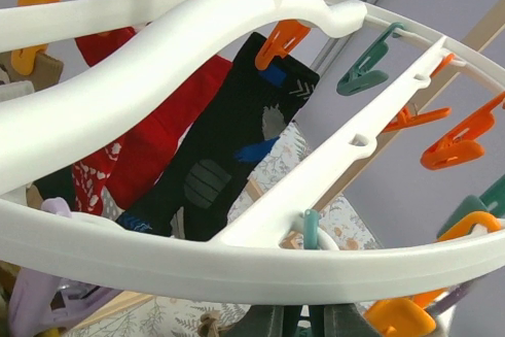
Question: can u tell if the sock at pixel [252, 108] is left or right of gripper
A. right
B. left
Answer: B. left

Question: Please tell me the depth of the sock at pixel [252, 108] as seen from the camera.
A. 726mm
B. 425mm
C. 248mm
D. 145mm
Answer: B. 425mm

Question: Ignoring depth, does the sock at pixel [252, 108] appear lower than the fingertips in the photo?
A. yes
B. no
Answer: B. no

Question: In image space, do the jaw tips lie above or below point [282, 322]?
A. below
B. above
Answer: B. above

